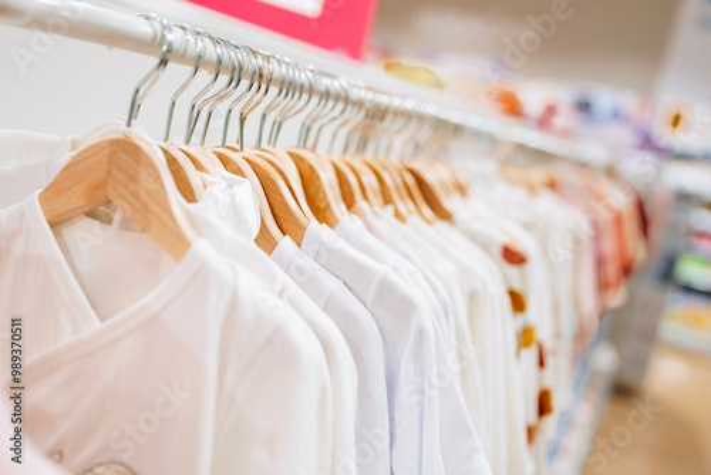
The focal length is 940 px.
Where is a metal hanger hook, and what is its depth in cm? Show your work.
Position in the image: (155, 70)
Opposite edges: (130, 125), (168, 23)
Span in the image = √((168 − 130)² + (125 − 23)²) = 109 px
Real span ≈ 11.4 cm
Depth = focal length × real span ÷ span in the image = 940 × 11.4 ÷ 109 = 98.3 cm
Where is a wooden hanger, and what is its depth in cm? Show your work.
Position in the image: (121, 188)
Opposite edges: (61, 169), (196, 236)
Span in the image = √((196 − 61)² + (236 − 169)²) = 151 px
Real span ≈ 13.8 cm
Depth = focal length × real span ÷ span in the image = 940 × 13.8 ÷ 151 = 85.9 cm
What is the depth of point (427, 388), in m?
0.974
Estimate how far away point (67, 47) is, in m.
1.157
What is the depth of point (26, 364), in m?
0.854
